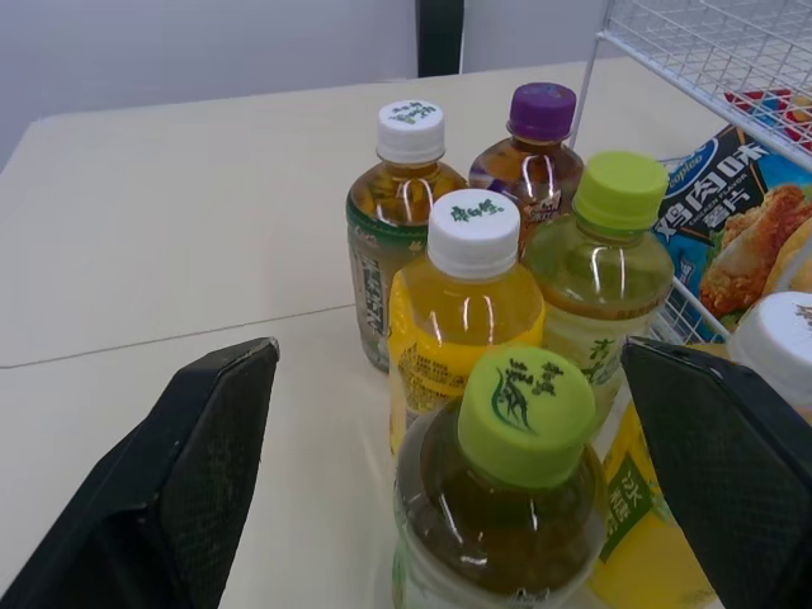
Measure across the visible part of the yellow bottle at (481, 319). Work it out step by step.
True span: about 5.5 cm
Endpoints: (391, 322), (544, 317)
Apparent span = sqrt((544 - 391)^2 + (322 - 317)^2) = 153 px
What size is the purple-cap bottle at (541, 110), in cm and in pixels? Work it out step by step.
True span: about 2.8 cm
Endpoints: (512, 105), (572, 117)
Apparent span = sqrt((572 - 512)^2 + (117 - 105)^2) = 61 px
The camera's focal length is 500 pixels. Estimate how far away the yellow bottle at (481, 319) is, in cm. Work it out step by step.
Depth = focal length * true span / apparent span = 500 * 5.5 / 153 = 18.0 cm
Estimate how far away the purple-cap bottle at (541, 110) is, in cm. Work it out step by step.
Depth = focal length * true span / apparent span = 500 * 2.8 / 61 = 23.0 cm
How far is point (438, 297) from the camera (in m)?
0.17
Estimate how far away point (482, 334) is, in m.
0.17
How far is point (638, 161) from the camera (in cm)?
18.2
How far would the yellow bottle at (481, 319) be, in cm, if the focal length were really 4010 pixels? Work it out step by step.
Depth = focal length * true span / apparent span = 4010 * 5.5 / 153 = 144.2 cm
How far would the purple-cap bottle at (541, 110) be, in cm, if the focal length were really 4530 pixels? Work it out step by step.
Depth = focal length * true span / apparent span = 4530 * 2.8 / 61 = 207.9 cm
